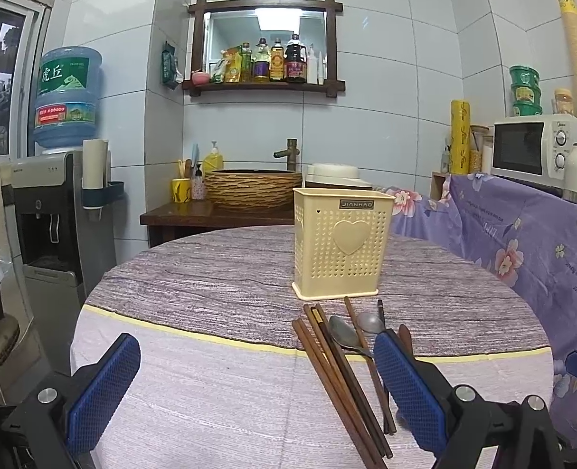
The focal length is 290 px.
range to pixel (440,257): 24.4 inches
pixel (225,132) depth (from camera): 52.6 inches
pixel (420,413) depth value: 2.7 inches
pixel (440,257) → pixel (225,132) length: 44.0 inches
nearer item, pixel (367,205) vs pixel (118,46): Pixel (367,205)
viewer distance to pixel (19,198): 27.9 inches
